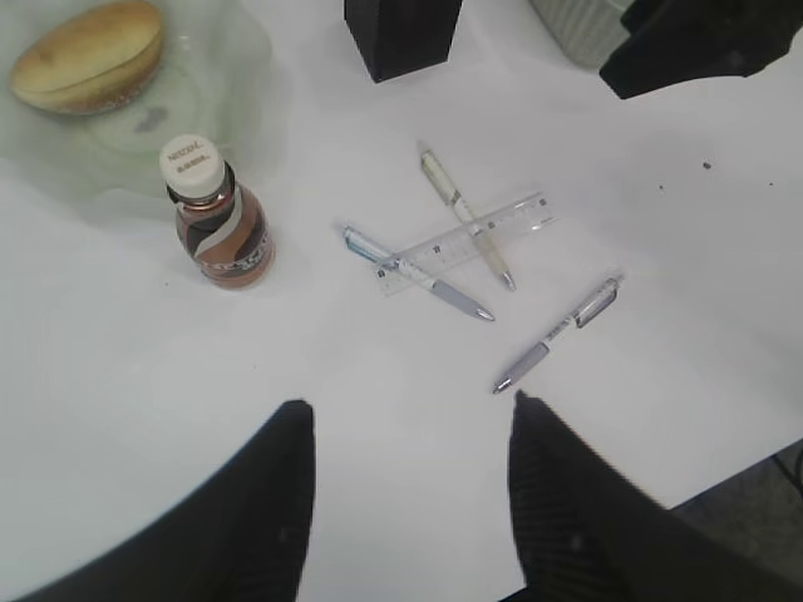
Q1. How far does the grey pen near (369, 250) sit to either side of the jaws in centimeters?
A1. left 3.1 centimeters

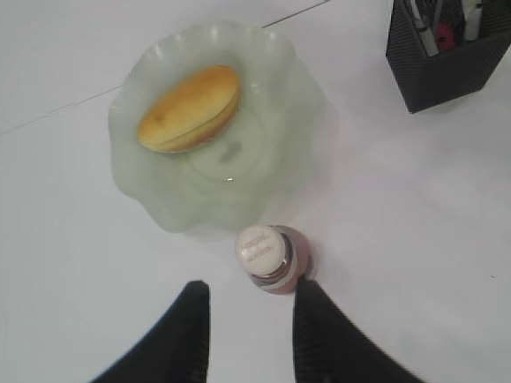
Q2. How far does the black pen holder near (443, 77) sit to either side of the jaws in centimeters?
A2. right 16.6 centimeters

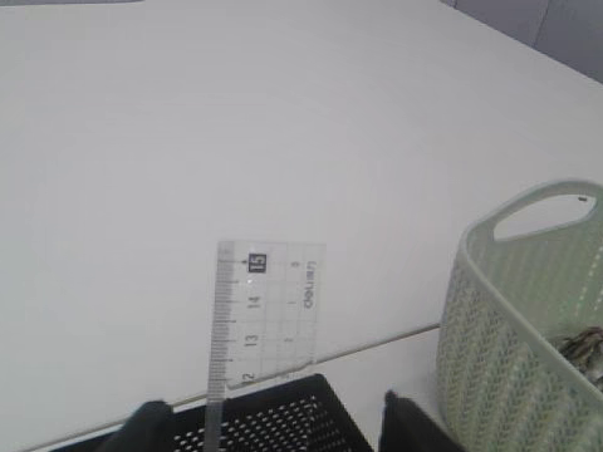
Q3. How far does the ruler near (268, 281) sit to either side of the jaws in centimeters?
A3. left 0.2 centimeters

